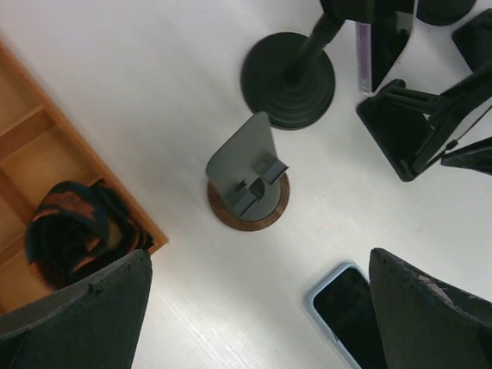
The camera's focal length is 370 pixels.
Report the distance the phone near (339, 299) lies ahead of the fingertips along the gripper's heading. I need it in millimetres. 111 mm ahead.
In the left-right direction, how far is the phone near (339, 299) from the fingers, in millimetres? My estimate is 91 mm right.
